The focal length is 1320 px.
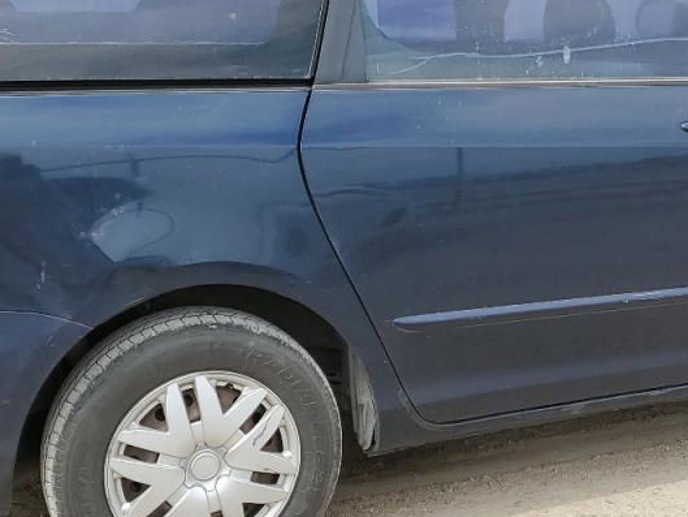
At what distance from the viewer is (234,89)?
3.00m

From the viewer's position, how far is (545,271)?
3.21 meters

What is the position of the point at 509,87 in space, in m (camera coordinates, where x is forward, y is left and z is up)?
(3.17, -0.40, 0.41)

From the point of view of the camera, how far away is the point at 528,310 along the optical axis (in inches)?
127

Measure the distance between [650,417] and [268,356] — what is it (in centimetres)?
158

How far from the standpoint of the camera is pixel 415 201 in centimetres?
307

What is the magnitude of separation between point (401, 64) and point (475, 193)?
351 millimetres

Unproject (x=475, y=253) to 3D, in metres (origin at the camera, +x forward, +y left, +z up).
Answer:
(3.14, -0.31, 0.01)

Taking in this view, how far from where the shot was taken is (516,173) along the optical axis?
3.13 metres

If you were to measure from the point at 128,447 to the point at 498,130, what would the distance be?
1110mm

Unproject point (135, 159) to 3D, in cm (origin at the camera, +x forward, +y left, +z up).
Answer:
(288, 44, 21)

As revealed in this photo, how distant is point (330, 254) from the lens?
3.03 metres

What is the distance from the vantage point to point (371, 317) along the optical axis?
311cm

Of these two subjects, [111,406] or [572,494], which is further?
[572,494]

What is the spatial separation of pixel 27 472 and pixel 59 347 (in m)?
0.44

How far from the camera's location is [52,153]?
2.84 metres

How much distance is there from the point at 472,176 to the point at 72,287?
0.93 metres

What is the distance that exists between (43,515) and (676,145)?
75.0 inches

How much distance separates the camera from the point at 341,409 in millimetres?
3674

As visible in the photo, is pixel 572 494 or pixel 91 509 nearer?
pixel 91 509

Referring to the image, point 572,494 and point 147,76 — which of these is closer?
point 147,76
